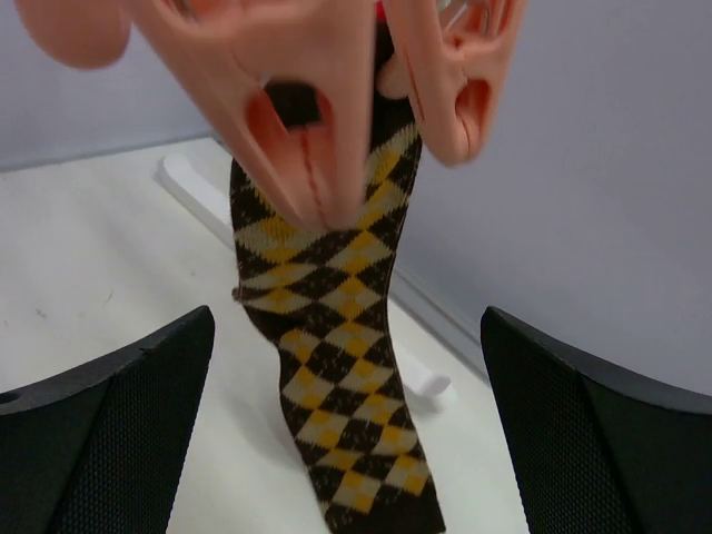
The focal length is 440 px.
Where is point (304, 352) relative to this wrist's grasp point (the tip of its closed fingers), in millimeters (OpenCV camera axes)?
(-23, 22, 66)

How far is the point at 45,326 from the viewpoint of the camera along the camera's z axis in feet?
1.013

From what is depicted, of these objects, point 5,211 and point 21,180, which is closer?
point 5,211

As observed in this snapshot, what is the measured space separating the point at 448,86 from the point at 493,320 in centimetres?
8.2

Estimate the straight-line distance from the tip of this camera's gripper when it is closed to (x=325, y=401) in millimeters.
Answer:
101

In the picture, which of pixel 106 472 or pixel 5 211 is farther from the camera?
pixel 5 211

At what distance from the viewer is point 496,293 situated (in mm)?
466

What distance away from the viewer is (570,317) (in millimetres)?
420

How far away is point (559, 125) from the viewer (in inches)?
14.64

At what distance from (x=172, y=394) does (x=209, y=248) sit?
312mm

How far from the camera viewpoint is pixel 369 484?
26.0cm

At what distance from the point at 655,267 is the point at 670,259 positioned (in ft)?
0.040

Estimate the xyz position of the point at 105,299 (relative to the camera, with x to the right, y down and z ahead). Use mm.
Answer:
(-197, 24, 338)

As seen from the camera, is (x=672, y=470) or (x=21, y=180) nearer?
(x=672, y=470)

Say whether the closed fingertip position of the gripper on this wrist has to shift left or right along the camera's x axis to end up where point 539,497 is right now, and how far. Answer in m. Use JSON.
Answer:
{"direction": "right", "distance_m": 0.049}

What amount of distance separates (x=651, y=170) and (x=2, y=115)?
0.574 m

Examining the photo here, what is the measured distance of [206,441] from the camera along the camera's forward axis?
0.281 meters

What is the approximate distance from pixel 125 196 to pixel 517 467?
0.433 meters

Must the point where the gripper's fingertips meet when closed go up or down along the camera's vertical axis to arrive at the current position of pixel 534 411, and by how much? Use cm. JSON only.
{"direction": "down", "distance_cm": 1.8}

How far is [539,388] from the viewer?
4.23 inches

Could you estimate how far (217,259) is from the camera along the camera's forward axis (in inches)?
15.79

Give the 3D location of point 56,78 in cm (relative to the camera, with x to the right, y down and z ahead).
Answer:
(-29.3, -18.6, 42.1)

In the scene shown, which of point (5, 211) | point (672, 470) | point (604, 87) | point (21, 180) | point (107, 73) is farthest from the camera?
point (107, 73)

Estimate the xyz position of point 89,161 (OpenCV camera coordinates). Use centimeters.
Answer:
(-28.2, -11.3, 45.6)

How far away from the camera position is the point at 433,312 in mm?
455

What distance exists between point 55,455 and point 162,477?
45 millimetres

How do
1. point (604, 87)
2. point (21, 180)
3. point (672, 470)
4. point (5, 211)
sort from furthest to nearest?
point (21, 180), point (5, 211), point (604, 87), point (672, 470)
